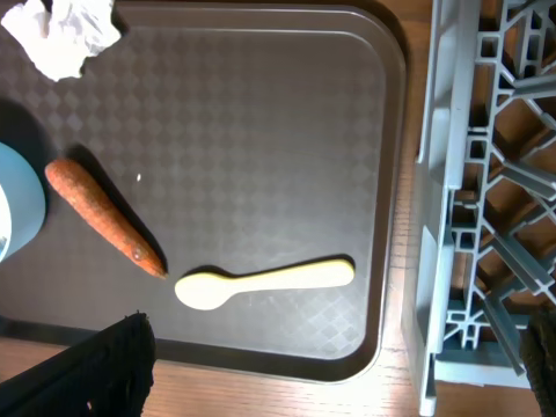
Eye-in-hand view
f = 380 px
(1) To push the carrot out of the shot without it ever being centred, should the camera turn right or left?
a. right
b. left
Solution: a. right
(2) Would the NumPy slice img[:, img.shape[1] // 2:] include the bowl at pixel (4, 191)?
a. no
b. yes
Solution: a. no
